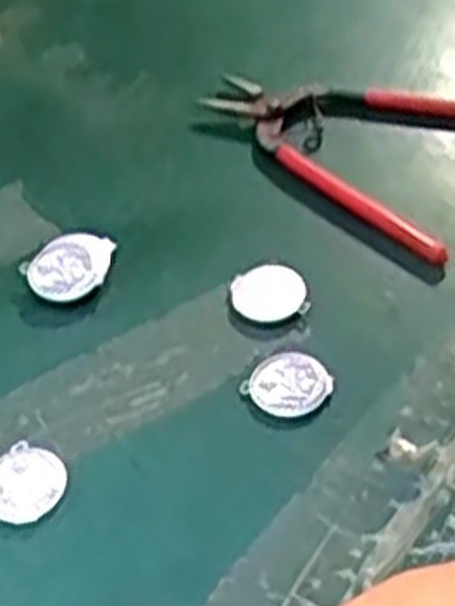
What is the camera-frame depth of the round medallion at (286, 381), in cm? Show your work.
Opposite edges: (313, 356), (264, 413)
True span across the view ≈ 2.9 cm
Apparent span = √((313 − 264)² + (413 − 356)²) = 75 px
Focal length ≈ 1080 px
Depth = focal length × true span ÷ apparent span = 1080 × 2.9 ÷ 75 = 41.8 cm
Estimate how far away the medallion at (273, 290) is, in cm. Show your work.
Opposite edges: (228, 294), (307, 294)
True span across the view ≈ 3.2 cm
Apparent span = 307 − 228 = 79 px
Depth = focal length × true span ÷ apparent span = 1080 × 3.2 ÷ 79 = 43.7 cm
